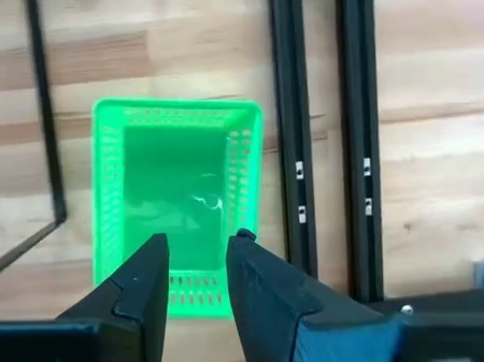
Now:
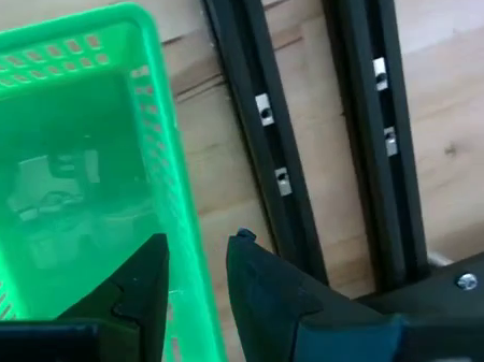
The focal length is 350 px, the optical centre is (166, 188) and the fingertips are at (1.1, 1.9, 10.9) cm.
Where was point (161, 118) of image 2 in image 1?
[252, 159]
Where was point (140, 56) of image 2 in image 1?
[246, 125]
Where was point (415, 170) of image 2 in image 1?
[381, 230]
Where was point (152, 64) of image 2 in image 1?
[255, 130]
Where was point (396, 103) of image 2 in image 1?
[374, 185]
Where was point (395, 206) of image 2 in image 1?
[367, 250]
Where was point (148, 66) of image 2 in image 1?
[252, 130]
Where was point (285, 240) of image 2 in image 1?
[296, 253]
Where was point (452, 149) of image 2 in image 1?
[408, 225]
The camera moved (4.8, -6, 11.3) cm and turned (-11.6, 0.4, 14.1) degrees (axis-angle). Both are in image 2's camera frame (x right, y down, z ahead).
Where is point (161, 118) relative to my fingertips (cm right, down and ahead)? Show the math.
In image 1: (252, 159)
Lens distortion: small
With the camera's turn undone = (252, 159) rotated by (11.6, -0.4, -14.1) degrees = (234, 65)
Disparity in x = 234 - 161 = 73 px
Pixels from centre = 234 - 166 = 68 px
Depth = (focal length · move right - pixels from centre · move ahead) / disparity = (350 · 4.8 - 68 · 11.3) / 73 = (1680 - 768.4) / 73 = 911.6 / 73 = 12.5 cm
Right of the camera = (x - centre x) · depth / focal length = (161 - 166) · 12.5 / 350 = -0.2 cm
Down from the camera = (y - centre y) · depth / focal length = (118 - 188) · 12.5 / 350 = -2.5 cm
Offset = (right, down, depth) - fingertips = (-0.2, -2.5, 12.5) - (1.1, 1.9, 10.9) = (-1.3, -4.4, 1.6) cm
Between the fingers? no
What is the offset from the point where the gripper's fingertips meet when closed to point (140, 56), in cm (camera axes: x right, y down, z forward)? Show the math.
In image 1: (246, 125)
Lens distortion: small
With the camera's turn undone = (246, 125) rotated by (11.6, -0.4, -14.1) degrees = (221, 30)
Disparity in x = 221 - 140 = 81 px
Pixels from centre = 221 - 166 = 55 px
Depth = (focal length · move right - pixels from centre · move ahead) / disparity = (350 · 4.8 - 55 · 11.3) / 81 = (1680 - 621.5) / 81 = 1058.5 / 81 = 13.1 cm
Right of the camera = (x - centre x) · depth / focal length = (140 - 166) · 13.1 / 350 = -1.0 cm
Down from the camera = (y - centre y) · depth / focal length = (56 - 188) · 13.1 / 350 = -4.9 cm
Offset = (right, down, depth) - fingertips = (-1.0, -4.9, 13.1) - (1.1, 1.9, 10.9) = (-2.1, -6.8, 2.2) cm
Between the fingers? no
